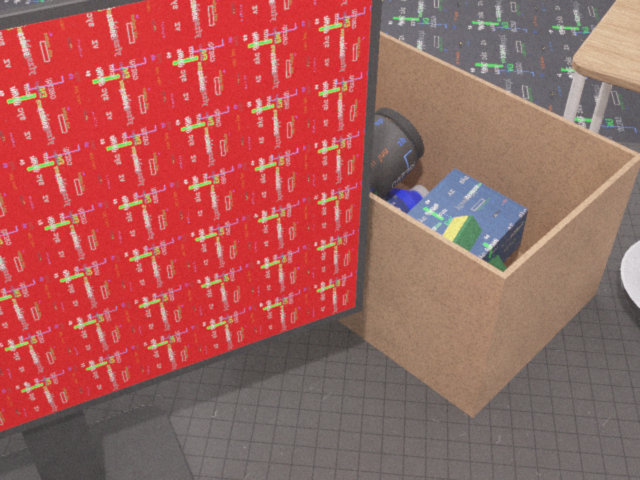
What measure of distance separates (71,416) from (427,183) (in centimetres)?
60.6

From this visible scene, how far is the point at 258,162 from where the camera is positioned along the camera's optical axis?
2.134ft

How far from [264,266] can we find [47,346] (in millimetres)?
190

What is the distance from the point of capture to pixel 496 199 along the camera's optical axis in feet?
3.241

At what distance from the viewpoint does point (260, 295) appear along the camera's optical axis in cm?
75.1

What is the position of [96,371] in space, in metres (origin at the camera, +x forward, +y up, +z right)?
(0.721, -0.113, -0.192)

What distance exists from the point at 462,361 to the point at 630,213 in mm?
438

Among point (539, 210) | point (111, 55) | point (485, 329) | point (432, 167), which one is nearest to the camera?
point (111, 55)

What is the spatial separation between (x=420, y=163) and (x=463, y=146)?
9.0 centimetres

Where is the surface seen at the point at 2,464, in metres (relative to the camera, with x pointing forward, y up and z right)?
(0.864, -0.231, -0.327)

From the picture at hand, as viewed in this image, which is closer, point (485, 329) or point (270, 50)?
point (270, 50)

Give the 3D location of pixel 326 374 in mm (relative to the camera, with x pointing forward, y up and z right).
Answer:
(964, -155, 7)

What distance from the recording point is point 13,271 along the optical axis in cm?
61.4

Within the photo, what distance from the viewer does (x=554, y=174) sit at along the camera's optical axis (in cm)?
100.1

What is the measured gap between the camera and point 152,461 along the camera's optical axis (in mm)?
868

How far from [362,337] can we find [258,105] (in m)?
0.454

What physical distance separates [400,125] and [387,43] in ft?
0.424

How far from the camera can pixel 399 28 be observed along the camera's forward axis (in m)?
2.972

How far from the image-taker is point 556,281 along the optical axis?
89.9 cm

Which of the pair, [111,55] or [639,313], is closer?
[111,55]

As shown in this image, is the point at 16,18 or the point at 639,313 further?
the point at 639,313

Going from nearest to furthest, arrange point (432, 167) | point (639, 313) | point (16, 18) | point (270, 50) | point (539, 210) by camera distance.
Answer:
point (16, 18), point (270, 50), point (639, 313), point (539, 210), point (432, 167)

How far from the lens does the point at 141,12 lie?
0.529 m
